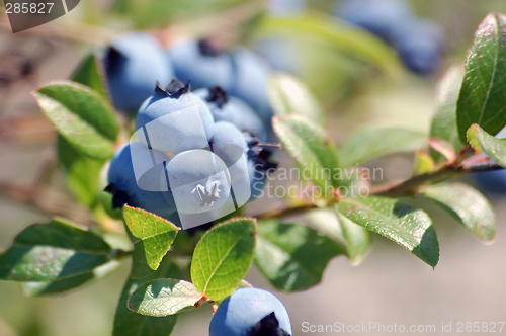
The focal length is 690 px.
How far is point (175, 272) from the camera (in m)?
0.089
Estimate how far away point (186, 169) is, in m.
0.075
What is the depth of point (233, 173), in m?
0.078
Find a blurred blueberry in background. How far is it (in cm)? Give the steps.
Pixel: (135, 70)
Endpoints: (124, 111), (144, 33)
Size in pixels = √((144 - 124)² + (111 - 33)²) = 81 px
Actual size ≈ 1.2 cm
Depth = focal length × actual size / size in pixels = 690 × 1.2 / 81 = 10.2 cm
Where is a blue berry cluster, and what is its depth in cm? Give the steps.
Pixel: (188, 124)
Endpoints: (178, 44), (200, 212)
Size in pixels = √((200 - 178)² + (212 - 44)²) = 169 px
Actual size ≈ 1.9 cm
Depth = focal length × actual size / size in pixels = 690 × 1.9 / 169 = 7.8 cm
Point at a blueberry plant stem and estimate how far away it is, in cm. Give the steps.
Pixel: (409, 183)
Endpoints: (259, 218), (496, 163)
Size in pixels = √((496 - 259)² + (218 - 163)²) = 243 px
Actual size ≈ 3.1 cm
Depth = focal length × actual size / size in pixels = 690 × 3.1 / 243 = 8.8 cm
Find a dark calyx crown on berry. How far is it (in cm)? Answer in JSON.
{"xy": [260, 154], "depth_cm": 8.2}
